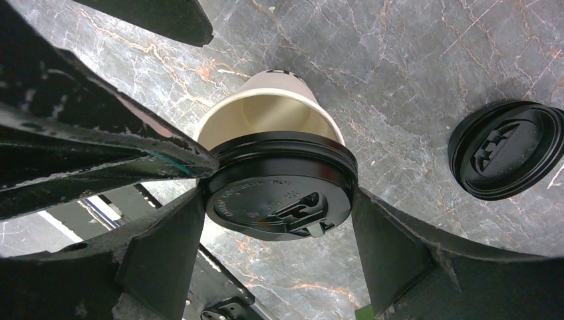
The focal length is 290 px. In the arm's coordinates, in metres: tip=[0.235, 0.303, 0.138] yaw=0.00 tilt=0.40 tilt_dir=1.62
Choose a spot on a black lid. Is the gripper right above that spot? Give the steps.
Black lid: pixel (506, 143)
Spot straight below the gripper: (277, 193)
Error right in the picture ≈ 0.198 m
Error up in the picture ≈ -0.019 m, ignoring height (the point only appears above the landing spot because of the viewpoint)
Picture right, in the arm's axes = (cos(yaw), sin(yaw)) = (cos(0.00), sin(0.00)) = (1.000, 0.000)
Picture up, in the arm's axes = (-sin(yaw), cos(yaw)) = (0.000, 1.000)
Move = error right · picture right + error up · picture up = 0.198 · (1.000, 0.000) + (-0.019) · (0.000, 1.000) = (0.198, -0.019) m
Target = tip + move = (0.235, 0.303) + (0.198, -0.019) = (0.433, 0.284) m
Distance to move = √(0.198² + (-0.019)²) = 0.199 m
Lined up (within 0.02 m)? 0.199 ≥ 0.02, so no
